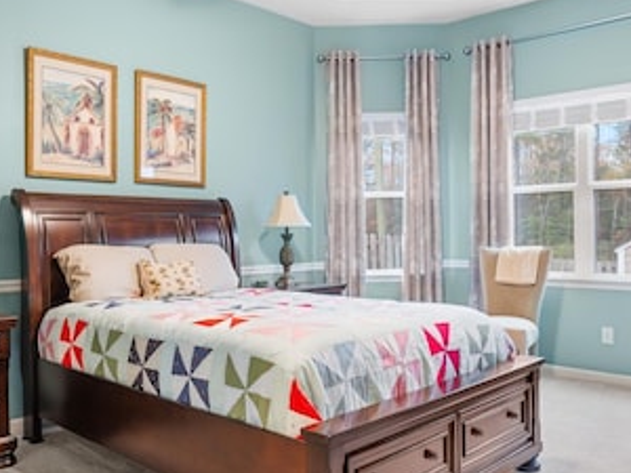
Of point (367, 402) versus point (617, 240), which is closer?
point (367, 402)

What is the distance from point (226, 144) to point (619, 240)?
3.24m

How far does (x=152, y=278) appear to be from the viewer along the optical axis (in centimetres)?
372

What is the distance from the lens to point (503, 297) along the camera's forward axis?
5.11 m

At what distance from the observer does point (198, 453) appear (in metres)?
2.56

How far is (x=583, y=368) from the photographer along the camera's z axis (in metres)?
5.27

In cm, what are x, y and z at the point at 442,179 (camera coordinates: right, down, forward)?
(115, -53, 588)

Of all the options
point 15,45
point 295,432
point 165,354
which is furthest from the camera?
point 15,45

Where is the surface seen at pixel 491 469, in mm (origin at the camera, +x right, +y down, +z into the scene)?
(771, 1040, 2889)

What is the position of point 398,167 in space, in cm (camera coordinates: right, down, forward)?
(77, -66, 604)

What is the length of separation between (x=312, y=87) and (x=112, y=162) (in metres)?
2.27

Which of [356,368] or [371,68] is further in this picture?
[371,68]

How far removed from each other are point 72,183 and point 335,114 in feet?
8.65

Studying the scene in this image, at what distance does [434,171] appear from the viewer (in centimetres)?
575

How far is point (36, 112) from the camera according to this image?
149 inches

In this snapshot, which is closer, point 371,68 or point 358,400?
point 358,400

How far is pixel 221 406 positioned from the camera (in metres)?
2.40

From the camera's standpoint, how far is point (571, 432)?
12.7 ft

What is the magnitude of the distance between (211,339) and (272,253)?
2974 millimetres

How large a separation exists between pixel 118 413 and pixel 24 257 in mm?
1238

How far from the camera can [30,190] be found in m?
3.79

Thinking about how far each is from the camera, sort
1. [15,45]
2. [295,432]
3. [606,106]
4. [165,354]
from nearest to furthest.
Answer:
[295,432], [165,354], [15,45], [606,106]

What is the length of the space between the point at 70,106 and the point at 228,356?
2.40m
